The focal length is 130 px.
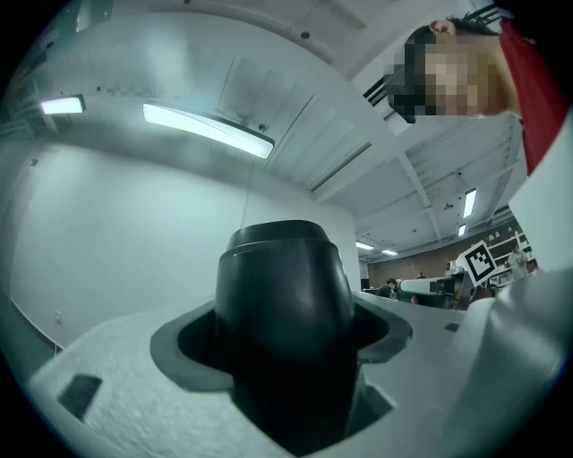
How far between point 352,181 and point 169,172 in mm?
2125

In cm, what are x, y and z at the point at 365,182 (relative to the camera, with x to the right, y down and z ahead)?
(125.1, -68.7, 187.6)

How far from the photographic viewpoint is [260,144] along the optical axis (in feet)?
3.327

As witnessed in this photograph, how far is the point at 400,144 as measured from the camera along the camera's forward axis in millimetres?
957

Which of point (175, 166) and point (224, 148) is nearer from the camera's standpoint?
point (175, 166)

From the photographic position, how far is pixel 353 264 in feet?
6.863

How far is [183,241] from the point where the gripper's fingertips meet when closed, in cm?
127.9

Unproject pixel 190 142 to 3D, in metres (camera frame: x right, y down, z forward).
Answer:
(-1.183, -1.044, 1.303)

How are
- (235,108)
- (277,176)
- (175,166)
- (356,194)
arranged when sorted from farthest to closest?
(356,194) → (277,176) → (175,166) → (235,108)

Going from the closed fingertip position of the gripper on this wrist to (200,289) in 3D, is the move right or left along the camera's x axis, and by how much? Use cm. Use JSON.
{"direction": "left", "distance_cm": 72.6}

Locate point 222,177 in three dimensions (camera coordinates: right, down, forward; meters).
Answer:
(-0.723, -0.563, 1.409)

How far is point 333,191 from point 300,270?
1931 millimetres

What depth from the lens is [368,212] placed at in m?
2.640

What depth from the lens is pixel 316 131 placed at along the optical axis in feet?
4.035

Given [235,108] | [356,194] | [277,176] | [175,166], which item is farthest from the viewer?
[356,194]

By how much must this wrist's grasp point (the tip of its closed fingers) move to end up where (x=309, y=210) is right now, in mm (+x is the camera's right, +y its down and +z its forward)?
(338, -290, 1842)

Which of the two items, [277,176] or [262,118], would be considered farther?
[277,176]

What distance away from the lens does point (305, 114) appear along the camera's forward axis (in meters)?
1.073

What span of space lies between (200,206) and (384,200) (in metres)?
2.914

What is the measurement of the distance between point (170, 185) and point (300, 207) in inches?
62.26

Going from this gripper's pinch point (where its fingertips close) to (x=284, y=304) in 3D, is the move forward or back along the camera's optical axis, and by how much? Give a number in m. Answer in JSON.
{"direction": "back", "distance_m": 0.049}

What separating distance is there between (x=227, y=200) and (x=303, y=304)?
1.472 meters

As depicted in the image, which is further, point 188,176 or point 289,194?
point 289,194

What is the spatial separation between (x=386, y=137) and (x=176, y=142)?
7.522 feet

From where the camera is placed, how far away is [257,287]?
65 millimetres

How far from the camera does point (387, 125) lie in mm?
839

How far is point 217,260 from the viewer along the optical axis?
1.117 m
